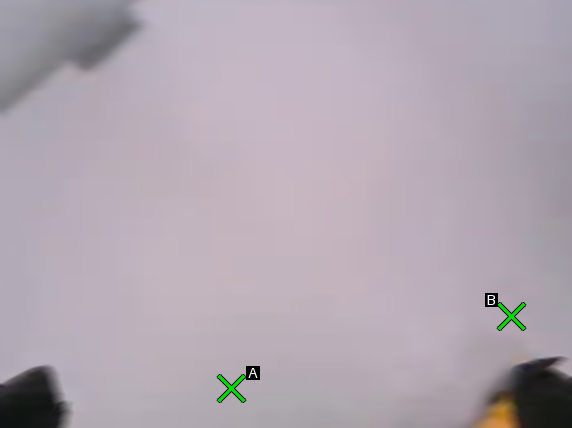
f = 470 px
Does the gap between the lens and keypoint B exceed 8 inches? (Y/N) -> Y
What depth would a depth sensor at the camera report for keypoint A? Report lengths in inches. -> 11.1 inches
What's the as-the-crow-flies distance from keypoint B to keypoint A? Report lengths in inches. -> 6.8 inches
